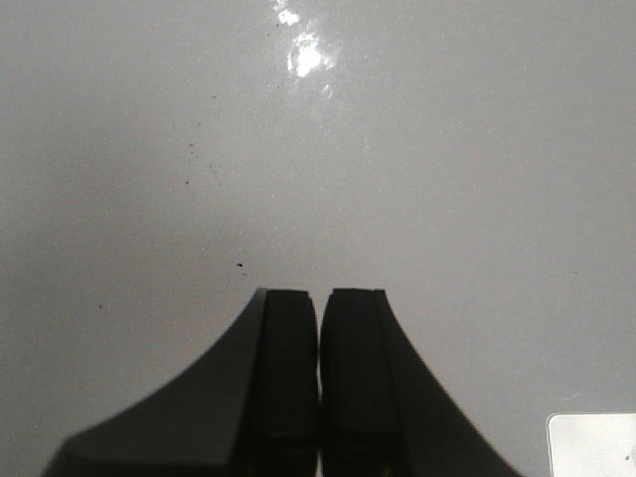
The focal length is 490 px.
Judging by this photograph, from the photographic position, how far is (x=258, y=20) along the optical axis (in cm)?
27.4

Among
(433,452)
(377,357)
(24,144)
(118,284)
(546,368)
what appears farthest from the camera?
(24,144)

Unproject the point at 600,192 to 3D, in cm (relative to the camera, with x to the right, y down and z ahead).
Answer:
(13.4, -1.2, 23.4)

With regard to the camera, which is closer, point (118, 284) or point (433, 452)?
point (433, 452)

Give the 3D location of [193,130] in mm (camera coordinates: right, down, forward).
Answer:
(-68, -46, 265)

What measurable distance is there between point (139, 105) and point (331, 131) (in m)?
0.108

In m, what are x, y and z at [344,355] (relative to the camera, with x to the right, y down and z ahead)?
(0.005, 0.025, 0.088)

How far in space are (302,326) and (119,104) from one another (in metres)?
0.223

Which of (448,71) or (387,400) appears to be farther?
(448,71)

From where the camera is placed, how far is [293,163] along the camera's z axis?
25.4 centimetres

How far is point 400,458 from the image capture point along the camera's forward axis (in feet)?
0.225

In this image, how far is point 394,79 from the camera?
258 mm

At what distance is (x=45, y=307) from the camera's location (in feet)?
0.832

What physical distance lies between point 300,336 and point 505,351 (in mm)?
163

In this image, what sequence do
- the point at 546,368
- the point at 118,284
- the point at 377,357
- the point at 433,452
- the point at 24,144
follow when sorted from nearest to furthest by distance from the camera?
the point at 433,452 → the point at 377,357 → the point at 546,368 → the point at 118,284 → the point at 24,144

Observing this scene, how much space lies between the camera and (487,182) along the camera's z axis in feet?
0.791

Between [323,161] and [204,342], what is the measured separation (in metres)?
0.109

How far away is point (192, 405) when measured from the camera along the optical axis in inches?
2.82

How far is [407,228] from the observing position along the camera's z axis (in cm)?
24.1

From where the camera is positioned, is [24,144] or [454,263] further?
[24,144]

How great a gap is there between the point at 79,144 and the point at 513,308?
0.241 m

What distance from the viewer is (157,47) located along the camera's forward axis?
0.912 ft
